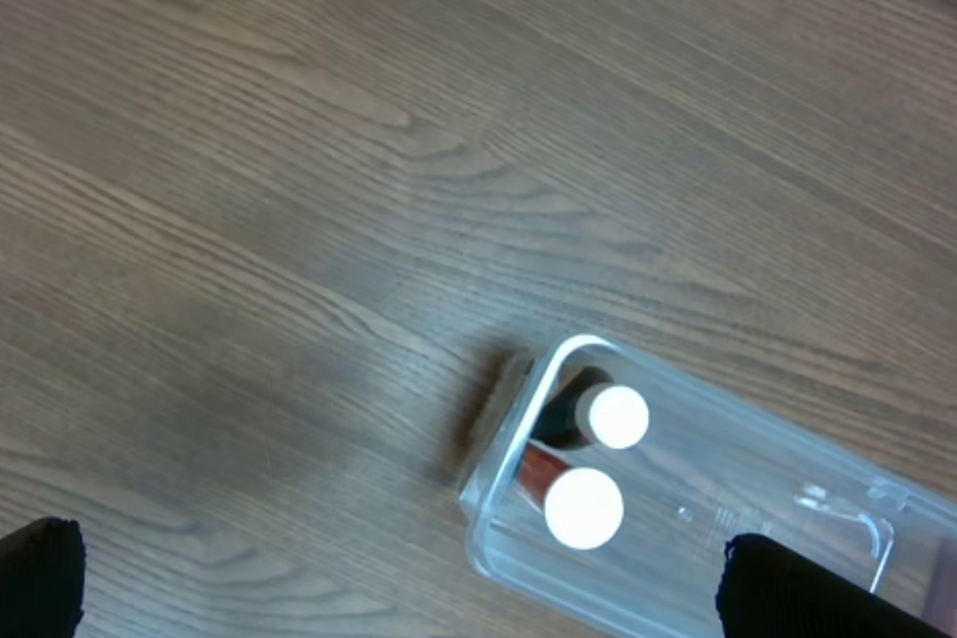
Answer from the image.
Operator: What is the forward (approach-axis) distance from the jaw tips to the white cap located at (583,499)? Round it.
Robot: 15 centimetres from the fingertips.
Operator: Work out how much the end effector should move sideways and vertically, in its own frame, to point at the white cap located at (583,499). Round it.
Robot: Move the gripper 8 centimetres right and 12 centimetres down.
